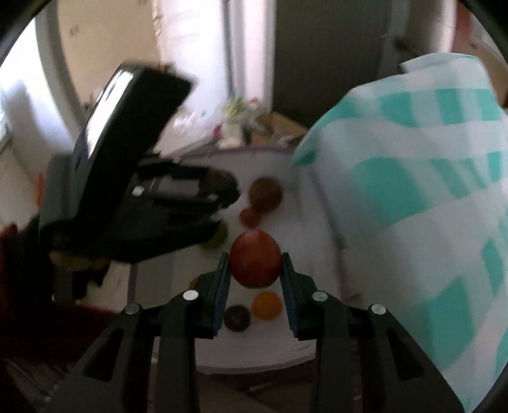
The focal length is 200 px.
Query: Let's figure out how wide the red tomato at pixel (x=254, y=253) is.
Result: Around 3.0cm.
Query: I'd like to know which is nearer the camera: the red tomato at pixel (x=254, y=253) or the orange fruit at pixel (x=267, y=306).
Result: The red tomato.
